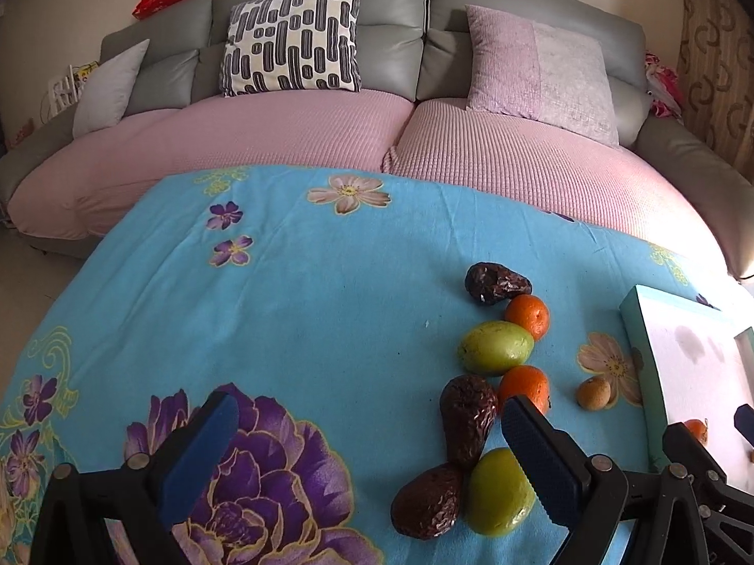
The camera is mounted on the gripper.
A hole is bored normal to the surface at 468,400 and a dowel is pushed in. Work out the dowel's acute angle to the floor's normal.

21 deg

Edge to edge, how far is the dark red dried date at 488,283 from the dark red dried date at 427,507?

126 mm

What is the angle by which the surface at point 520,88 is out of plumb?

31 deg

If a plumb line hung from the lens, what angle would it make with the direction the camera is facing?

43 deg

